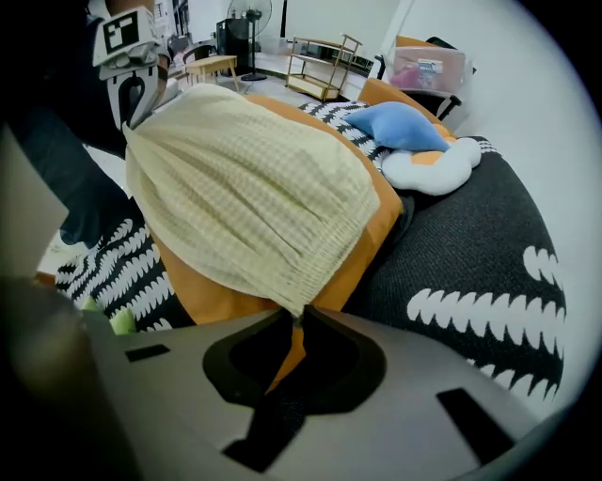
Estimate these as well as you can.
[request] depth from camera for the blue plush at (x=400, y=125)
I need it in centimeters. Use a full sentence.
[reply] Looking through the camera, the blue plush at (x=400, y=125) is about 29.7 cm away.
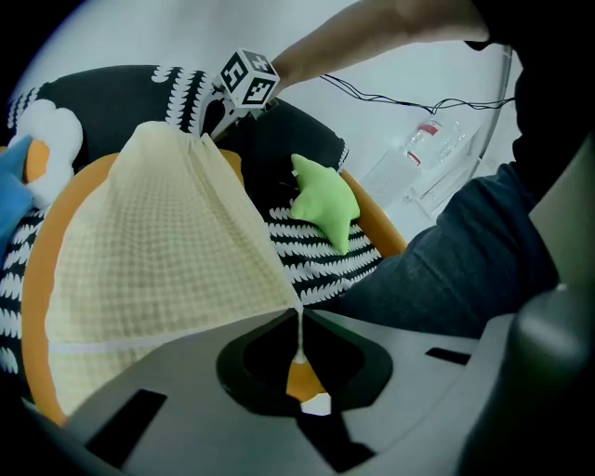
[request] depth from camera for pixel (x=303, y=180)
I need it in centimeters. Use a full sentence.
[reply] Looking through the camera, pixel (x=303, y=180) is about 45.2 cm away.
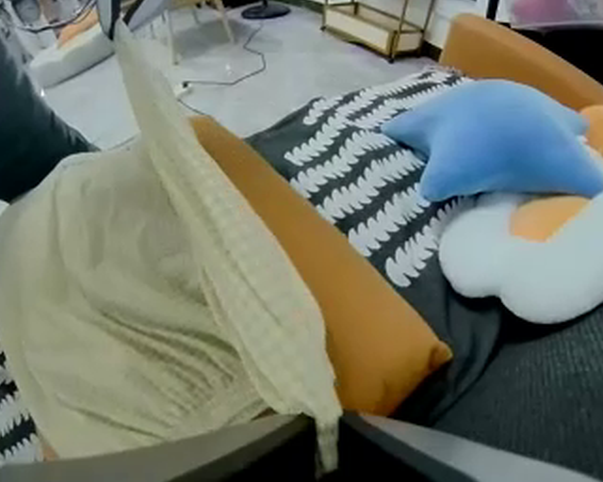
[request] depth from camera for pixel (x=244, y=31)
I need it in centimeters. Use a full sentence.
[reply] Looking through the camera, pixel (x=244, y=31) is about 191.0 cm away.
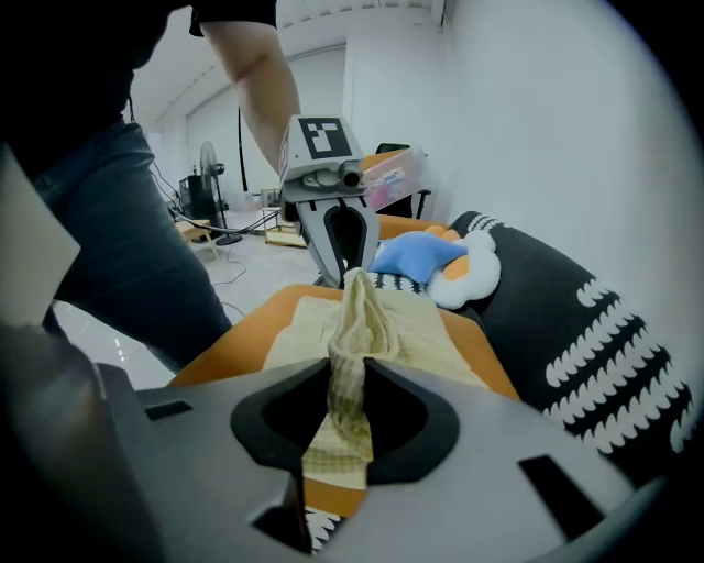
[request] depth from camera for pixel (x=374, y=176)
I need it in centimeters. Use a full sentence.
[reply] Looking through the camera, pixel (x=374, y=176) is about 111.9 cm away.
